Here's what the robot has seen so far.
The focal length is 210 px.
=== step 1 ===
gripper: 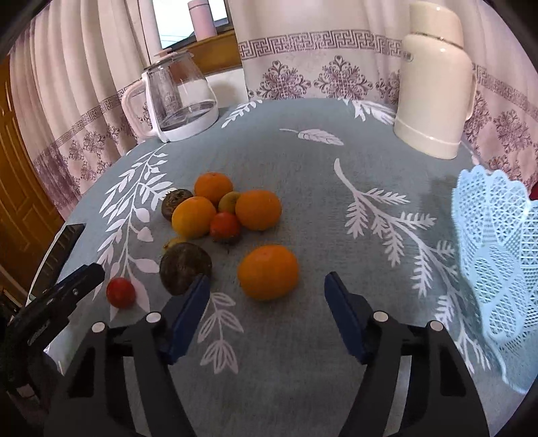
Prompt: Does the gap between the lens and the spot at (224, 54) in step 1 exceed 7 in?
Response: yes

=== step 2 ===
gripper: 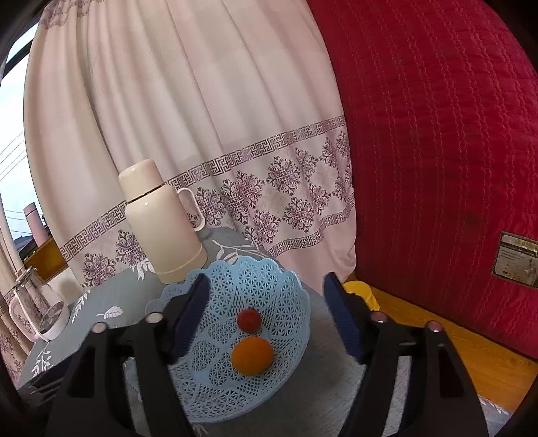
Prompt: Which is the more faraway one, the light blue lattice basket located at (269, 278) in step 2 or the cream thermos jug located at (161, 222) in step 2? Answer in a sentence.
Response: Looking at the light blue lattice basket located at (269, 278) in step 2 and the cream thermos jug located at (161, 222) in step 2, the one further back is the cream thermos jug.

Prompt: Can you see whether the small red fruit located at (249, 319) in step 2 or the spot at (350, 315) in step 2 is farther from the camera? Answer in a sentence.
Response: Of the small red fruit located at (249, 319) in step 2 and the spot at (350, 315) in step 2, the one farther from the camera is the small red fruit located at (249, 319) in step 2.

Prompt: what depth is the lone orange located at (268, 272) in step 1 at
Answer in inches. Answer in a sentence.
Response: Relative to the camera, the lone orange located at (268, 272) in step 1 sits at a depth of 5.0 in.

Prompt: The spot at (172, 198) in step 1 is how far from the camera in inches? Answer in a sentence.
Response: The camera depth at the spot at (172, 198) in step 1 is 8.3 in.

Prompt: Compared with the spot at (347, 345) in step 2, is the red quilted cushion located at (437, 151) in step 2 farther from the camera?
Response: yes

